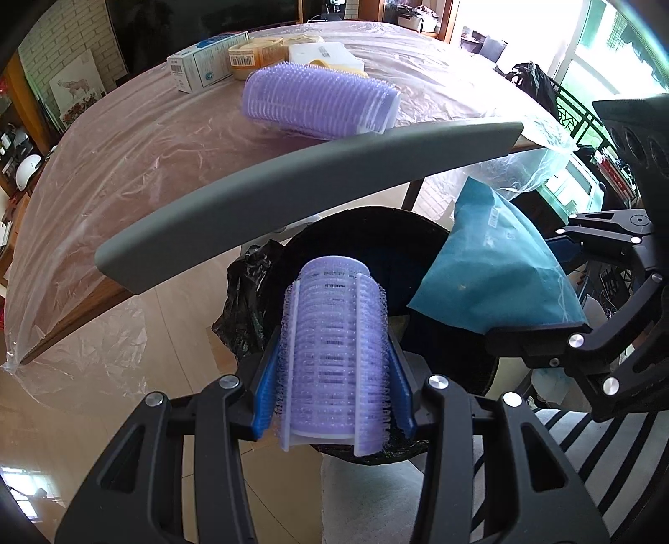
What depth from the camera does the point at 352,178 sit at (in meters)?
0.121

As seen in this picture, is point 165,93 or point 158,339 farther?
point 158,339

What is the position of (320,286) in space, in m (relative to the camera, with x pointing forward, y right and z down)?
(0.099, -0.005, 0.005)

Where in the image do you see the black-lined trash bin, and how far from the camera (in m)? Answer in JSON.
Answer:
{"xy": [368, 234], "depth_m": 0.270}

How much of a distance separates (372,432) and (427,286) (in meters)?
0.062

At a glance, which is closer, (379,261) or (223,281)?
(379,261)

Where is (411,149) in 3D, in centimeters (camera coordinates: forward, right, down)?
(11.9, 4.1, -6.5)

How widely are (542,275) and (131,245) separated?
18.6 cm

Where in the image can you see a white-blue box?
[201,63]

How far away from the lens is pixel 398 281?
313 millimetres

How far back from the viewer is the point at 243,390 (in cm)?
7.3

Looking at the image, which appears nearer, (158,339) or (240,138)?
(240,138)

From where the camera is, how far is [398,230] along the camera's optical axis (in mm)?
266

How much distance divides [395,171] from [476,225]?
0.052 m

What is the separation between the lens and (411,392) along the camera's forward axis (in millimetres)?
72

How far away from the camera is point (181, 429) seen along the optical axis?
0.058 m

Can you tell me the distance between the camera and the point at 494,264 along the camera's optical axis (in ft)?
0.311

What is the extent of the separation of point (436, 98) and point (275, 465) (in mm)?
969

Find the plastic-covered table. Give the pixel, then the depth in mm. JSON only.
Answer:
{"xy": [126, 168], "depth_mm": 130}

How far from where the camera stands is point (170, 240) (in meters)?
0.097

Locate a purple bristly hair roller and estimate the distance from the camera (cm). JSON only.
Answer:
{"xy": [335, 352], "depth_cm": 8.5}
